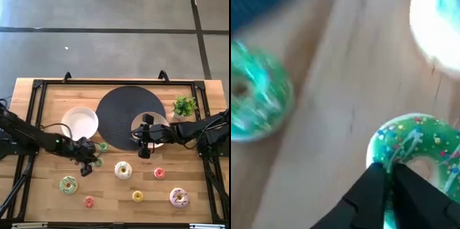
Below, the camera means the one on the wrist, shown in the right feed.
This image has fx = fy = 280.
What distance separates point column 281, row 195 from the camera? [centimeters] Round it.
14 cm
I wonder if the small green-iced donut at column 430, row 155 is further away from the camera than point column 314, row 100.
no
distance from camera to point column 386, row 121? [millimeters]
167 mm
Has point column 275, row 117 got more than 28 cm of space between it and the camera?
no
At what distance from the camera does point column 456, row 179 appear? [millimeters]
110 mm
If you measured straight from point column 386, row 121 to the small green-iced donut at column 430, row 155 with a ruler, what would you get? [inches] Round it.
2 in
